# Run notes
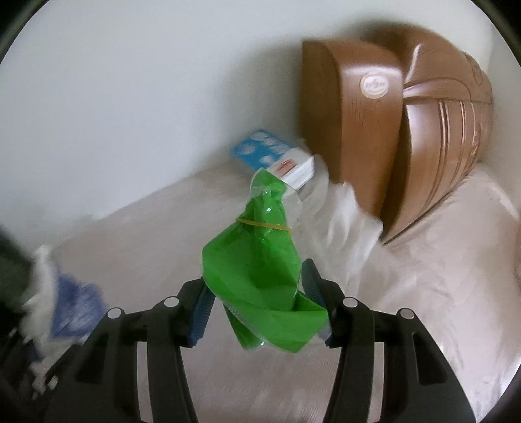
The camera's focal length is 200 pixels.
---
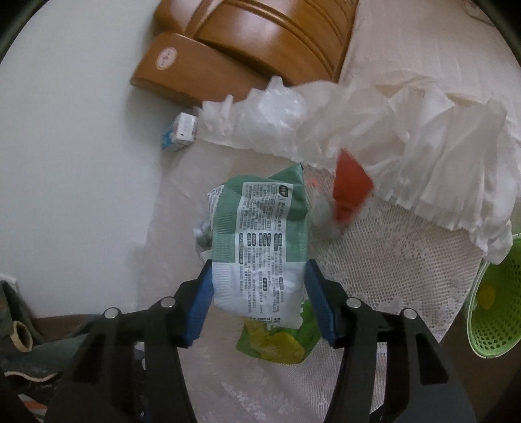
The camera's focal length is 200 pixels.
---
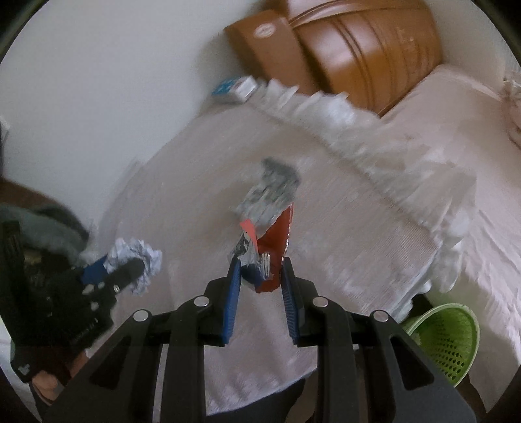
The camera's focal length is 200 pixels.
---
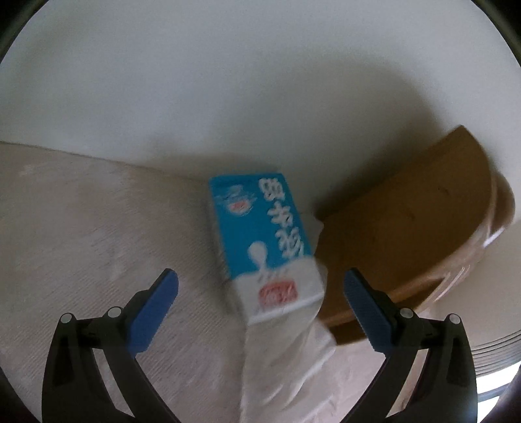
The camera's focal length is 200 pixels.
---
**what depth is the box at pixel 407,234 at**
roughly 130 millimetres

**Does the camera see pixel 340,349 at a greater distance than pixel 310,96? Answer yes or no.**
yes

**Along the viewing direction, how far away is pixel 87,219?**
roughly 103 millimetres

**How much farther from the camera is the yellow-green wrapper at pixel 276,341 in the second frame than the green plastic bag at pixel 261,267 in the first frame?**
40 millimetres

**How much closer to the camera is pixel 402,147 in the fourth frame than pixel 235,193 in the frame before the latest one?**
158 millimetres

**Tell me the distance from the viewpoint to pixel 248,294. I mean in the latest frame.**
roughly 107 millimetres

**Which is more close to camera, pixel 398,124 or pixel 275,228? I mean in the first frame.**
pixel 275,228

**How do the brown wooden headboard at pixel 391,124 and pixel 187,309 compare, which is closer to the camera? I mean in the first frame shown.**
pixel 187,309

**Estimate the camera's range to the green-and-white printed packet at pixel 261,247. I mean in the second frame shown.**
roughly 111 millimetres

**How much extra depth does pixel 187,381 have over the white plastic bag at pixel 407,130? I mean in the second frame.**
roughly 160 millimetres

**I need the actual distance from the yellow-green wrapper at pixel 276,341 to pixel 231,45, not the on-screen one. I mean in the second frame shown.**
roughly 502 millimetres

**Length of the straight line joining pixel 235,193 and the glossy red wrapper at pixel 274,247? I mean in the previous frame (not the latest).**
roughly 180 millimetres

